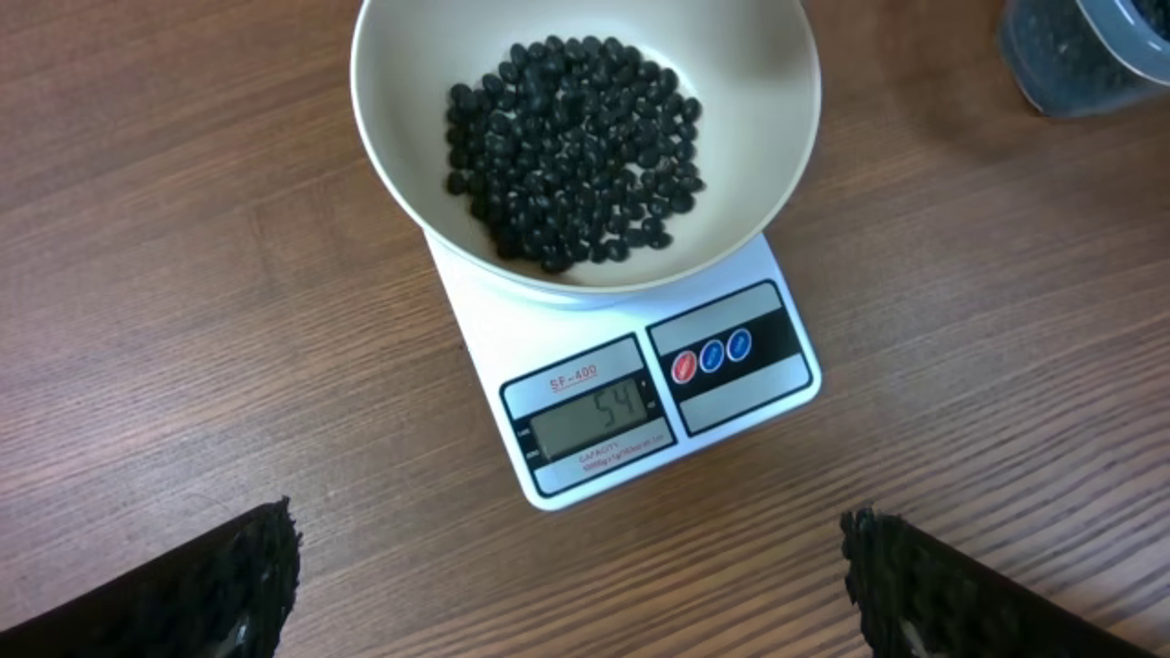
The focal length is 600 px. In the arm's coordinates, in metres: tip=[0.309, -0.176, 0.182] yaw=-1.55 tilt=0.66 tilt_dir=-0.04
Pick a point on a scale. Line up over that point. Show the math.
Scale: pixel (624, 382)
Spot straight below the gripper: (566, 484)
Error right in the image ≈ 0.025 m
Error up in the image ≈ 0.046 m
Image right, in the arm's axes = (cos(yaw), sin(yaw)) = (cos(-1.55), sin(-1.55)) = (0.021, -1.000)
Image up, in the arm's axes = (-sin(yaw), cos(yaw)) = (1.000, 0.021)
Move = error right × image right + error up × image up = 0.025 × (0.021, -1.000) + 0.046 × (1.000, 0.021) = (0.047, -0.024) m
Goal = tip + move = (0.309, -0.176) + (0.047, -0.024) = (0.356, -0.200) m
Length of the move = √(0.047² + (-0.024)²) = 0.053 m
Already lined up (within 0.02 m)? 0.053 ≥ 0.02, so no
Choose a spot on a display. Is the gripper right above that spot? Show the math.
Display: pixel (604, 412)
Spot straight below the gripper: (566, 484)
Error right in the image ≈ 0.016 m
Error up in the image ≈ 0.033 m
Image right, in the arm's axes = (cos(yaw), sin(yaw)) = (cos(-1.55), sin(-1.55)) = (0.021, -1.000)
Image up, in the arm's axes = (-sin(yaw), cos(yaw)) = (1.000, 0.021)
Move = error right × image right + error up × image up = 0.016 × (0.021, -1.000) + 0.033 × (1.000, 0.021) = (0.033, -0.015) m
Goal = tip + move = (0.309, -0.176) + (0.033, -0.015) = (0.342, -0.191) m
Length of the move = √(0.033² + (-0.015)²) = 0.036 m
Lined up (within 0.02 m)? 0.036 ≥ 0.02, so no
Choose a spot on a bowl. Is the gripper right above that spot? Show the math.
Bowl: pixel (737, 46)
Spot straight below the gripper: (566, 484)
Error right in the image ≈ 0.069 m
Error up in the image ≈ 0.185 m
Image right, in the arm's axes = (cos(yaw), sin(yaw)) = (cos(-1.55), sin(-1.55)) = (0.021, -1.000)
Image up, in the arm's axes = (-sin(yaw), cos(yaw)) = (1.000, 0.021)
Move = error right × image right + error up × image up = 0.069 × (0.021, -1.000) + 0.185 × (1.000, 0.021) = (0.186, -0.065) m
Goal = tip + move = (0.309, -0.176) + (0.186, -0.065) = (0.495, -0.241) m
Length of the move = √(0.186² + (-0.065)²) = 0.197 m
Lined up (within 0.02 m)? 0.197 ≥ 0.02, so no
